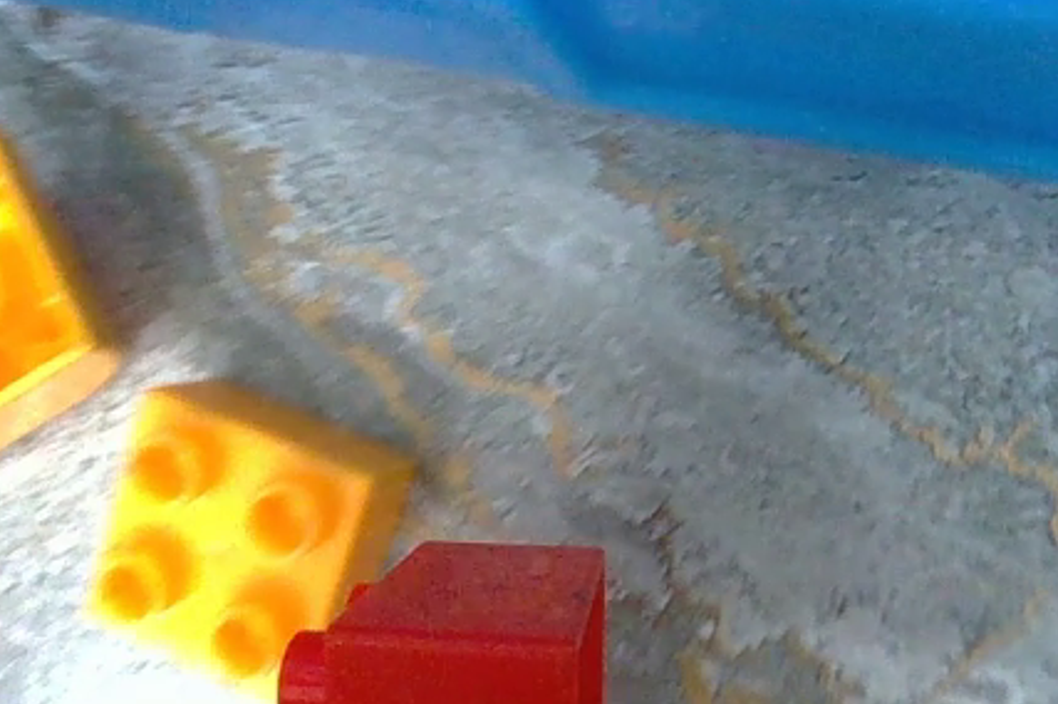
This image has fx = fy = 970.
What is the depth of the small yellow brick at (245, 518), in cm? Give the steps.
Real size ≈ 3.4 cm
Edge pixels: (189, 666), (287, 411)
Size in the image = √((287 − 189)² + (666 − 411)²) = 273 px
Distance = focal length × real size / size in the image = 970 × 3.4 / 273 = 12.1 cm
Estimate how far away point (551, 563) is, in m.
0.10
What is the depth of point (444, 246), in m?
0.12
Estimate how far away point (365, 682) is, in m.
0.07
